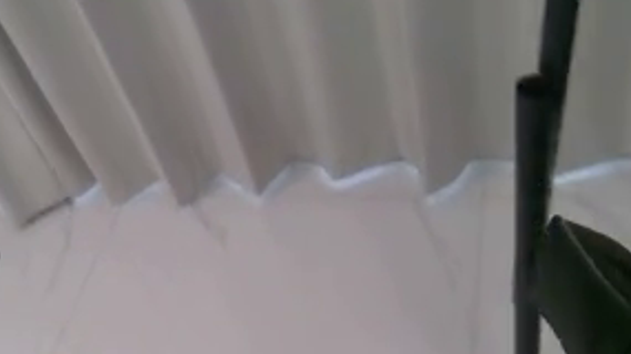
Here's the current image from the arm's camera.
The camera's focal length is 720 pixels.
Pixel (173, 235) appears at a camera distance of 5.0 ft.
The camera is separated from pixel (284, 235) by 4.9 ft.
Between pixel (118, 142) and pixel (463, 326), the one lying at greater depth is pixel (118, 142).
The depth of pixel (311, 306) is 4.5 ft.
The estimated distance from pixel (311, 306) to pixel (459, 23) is 1.8 ft.
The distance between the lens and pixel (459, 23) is 4.3 ft.
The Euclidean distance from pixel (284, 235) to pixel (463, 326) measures 1.3 ft.
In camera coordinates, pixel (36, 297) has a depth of 4.9 ft.
